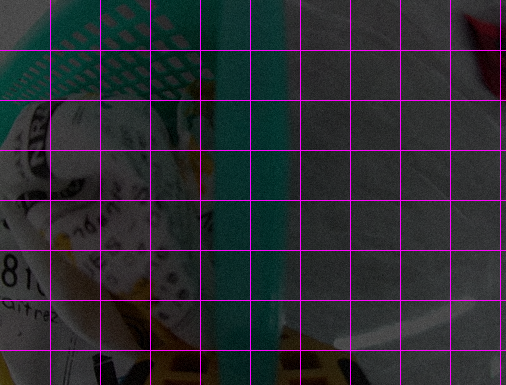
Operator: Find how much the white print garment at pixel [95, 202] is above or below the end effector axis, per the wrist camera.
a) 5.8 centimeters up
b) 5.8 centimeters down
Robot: a) 5.8 centimeters up
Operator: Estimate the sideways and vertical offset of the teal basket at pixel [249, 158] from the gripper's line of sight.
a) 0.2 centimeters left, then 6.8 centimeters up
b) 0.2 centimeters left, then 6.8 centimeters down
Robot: a) 0.2 centimeters left, then 6.8 centimeters up
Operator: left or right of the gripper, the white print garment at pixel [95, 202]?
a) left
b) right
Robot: a) left
